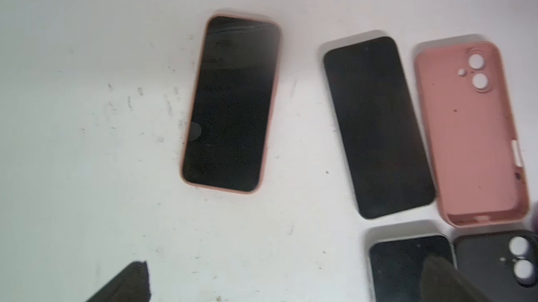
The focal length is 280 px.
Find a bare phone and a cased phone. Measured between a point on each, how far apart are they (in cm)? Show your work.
Bare phone: at (378, 124), depth: about 25.3 cm
Cased phone: at (231, 103), depth: about 25.7 cm
Difference in the image plane: about 13.3 cm
Depth difference = 25.7 - 25.3 = 0.4 cm
Straight-line distance = sqrt(difference in the image plane^2 + depth difference^2) = sqrt(13.3^2 + 0.4^2) = 13.3 cm
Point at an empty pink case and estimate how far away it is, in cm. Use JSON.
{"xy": [470, 128], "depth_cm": 25.7}
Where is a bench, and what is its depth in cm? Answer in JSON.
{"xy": [42, 19], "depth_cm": 28.2}
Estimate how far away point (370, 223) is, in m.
0.249
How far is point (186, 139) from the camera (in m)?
0.253
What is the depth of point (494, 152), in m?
0.253
